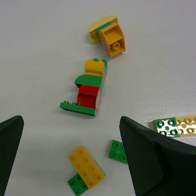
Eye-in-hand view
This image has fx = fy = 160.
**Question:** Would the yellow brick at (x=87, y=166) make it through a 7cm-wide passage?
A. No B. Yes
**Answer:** B.

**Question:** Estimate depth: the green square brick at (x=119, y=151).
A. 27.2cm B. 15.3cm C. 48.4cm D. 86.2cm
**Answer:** A.

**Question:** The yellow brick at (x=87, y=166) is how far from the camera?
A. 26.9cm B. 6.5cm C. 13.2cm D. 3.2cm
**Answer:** A.

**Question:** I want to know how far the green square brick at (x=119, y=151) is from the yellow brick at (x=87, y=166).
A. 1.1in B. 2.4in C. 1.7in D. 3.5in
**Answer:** B.

